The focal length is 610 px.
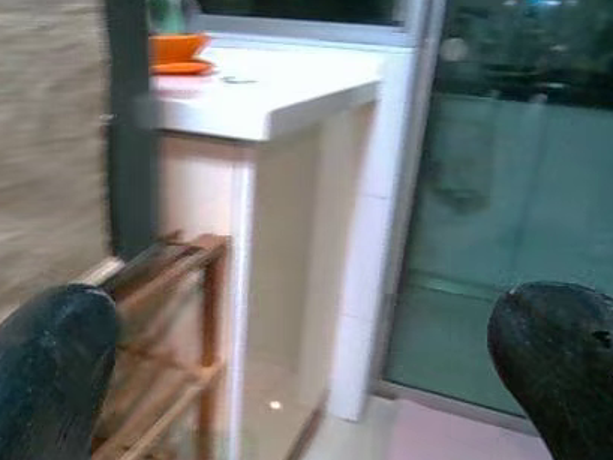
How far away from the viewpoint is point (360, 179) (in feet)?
3.762

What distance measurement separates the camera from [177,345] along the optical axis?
74.9 centimetres

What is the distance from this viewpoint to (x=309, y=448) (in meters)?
1.196

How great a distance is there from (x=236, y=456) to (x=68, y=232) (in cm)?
50.6

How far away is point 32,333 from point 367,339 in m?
1.187

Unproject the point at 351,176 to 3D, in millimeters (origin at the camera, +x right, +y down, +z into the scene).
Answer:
(78, -95, 1092)

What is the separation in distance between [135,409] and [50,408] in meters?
0.677

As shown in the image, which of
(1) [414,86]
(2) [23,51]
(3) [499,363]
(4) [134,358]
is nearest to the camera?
(3) [499,363]

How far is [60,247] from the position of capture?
1.472 feet

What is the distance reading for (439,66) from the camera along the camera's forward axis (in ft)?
3.908

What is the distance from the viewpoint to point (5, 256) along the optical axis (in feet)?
1.283

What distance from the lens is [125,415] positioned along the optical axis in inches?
26.91

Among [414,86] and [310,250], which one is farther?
[414,86]

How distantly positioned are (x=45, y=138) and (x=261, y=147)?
0.316 m

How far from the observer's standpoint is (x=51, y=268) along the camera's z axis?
0.441m

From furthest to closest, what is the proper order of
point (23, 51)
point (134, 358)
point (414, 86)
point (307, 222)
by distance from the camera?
point (414, 86), point (307, 222), point (134, 358), point (23, 51)

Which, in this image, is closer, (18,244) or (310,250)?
(18,244)

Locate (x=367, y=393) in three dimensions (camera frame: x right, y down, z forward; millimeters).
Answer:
(134, 363, 1324)

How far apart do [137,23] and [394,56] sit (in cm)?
65.3

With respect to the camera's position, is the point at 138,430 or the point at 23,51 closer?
the point at 23,51

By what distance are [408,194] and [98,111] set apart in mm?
828

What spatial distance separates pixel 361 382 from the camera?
1.259 meters

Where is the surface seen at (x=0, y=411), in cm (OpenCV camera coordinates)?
(-3.3, 1.9, 6.0)
